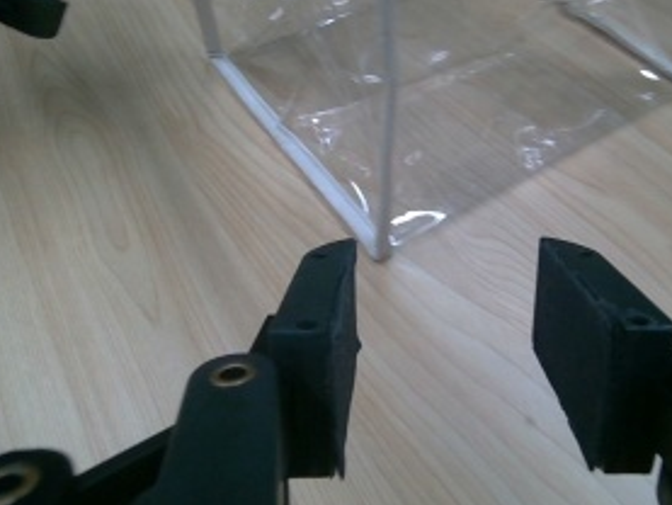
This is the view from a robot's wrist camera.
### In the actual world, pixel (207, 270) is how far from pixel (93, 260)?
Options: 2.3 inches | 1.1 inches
2.3 inches

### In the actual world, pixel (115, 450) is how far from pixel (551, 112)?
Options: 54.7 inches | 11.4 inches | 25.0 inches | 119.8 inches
11.4 inches

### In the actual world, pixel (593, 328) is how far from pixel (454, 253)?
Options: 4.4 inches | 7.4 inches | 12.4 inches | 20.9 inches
7.4 inches

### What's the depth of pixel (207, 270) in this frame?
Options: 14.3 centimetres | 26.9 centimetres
26.9 centimetres

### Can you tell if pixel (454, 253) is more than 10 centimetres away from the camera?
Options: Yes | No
Yes

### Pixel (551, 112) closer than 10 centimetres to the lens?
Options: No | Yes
No

